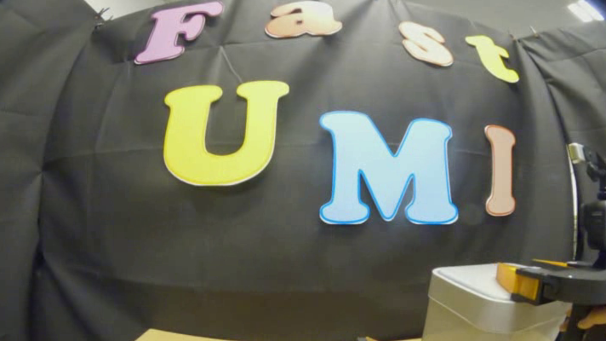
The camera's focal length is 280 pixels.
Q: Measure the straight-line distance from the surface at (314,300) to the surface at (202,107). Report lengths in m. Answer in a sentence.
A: The Euclidean distance from the surface at (314,300) to the surface at (202,107) measures 0.669 m.
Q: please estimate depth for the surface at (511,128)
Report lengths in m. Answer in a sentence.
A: Looking through the camera, the surface at (511,128) is about 0.811 m away.
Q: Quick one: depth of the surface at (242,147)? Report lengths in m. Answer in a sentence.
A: Looking through the camera, the surface at (242,147) is about 0.697 m away.
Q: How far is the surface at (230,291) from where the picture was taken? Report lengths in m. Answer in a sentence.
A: Along the camera's viewing axis, the surface at (230,291) is 0.619 m out.
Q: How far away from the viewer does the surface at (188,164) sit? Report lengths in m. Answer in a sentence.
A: The z-distance from the camera to the surface at (188,164) is 0.676 m.
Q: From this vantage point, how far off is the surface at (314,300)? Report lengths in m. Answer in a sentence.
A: The surface at (314,300) appears at a camera distance of 0.632 m.
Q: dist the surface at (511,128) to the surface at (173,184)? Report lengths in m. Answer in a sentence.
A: Going straight from the surface at (511,128) to the surface at (173,184) covers 1.163 m.
